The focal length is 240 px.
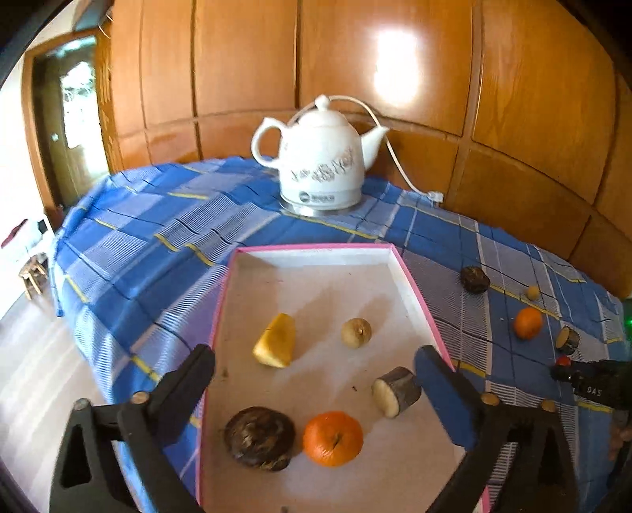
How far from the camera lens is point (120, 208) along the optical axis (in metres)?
0.46

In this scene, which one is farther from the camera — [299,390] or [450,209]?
[450,209]

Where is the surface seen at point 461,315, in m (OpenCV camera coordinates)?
(0.171, 0.046, 0.242)

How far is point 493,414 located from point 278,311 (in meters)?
0.21

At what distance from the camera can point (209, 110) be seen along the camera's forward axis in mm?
558

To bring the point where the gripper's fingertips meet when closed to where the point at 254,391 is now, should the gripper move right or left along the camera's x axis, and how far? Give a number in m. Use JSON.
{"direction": "left", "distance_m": 0.047}

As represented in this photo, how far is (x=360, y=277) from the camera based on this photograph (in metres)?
0.27

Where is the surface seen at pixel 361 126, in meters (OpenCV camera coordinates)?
(0.102, -0.321, 0.448)

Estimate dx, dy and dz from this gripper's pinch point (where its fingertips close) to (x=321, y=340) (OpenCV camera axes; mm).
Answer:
(7, 24, 82)

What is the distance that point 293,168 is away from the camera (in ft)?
1.15

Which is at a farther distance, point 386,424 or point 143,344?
point 143,344

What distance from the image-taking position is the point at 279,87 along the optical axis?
0.45m

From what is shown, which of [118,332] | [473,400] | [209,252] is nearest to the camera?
[473,400]

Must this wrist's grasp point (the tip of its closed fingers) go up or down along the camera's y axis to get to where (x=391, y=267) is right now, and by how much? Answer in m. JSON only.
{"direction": "up", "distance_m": 0.044}

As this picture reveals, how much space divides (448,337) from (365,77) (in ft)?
1.63

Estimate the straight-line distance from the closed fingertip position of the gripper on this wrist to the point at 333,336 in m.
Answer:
0.09

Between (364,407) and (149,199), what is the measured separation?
0.61 metres

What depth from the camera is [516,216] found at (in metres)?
0.39

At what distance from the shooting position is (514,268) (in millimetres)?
315

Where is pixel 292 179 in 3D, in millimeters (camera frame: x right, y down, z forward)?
(-34, -151, 363)

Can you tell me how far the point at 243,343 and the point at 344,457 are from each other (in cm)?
13.3

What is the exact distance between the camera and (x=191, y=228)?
1.133ft

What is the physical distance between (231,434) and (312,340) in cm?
11.0

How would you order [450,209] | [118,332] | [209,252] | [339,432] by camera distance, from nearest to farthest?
[339,432] < [118,332] < [209,252] < [450,209]

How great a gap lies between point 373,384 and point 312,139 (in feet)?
1.07

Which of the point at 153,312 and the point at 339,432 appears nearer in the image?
the point at 339,432

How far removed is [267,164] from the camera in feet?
1.29
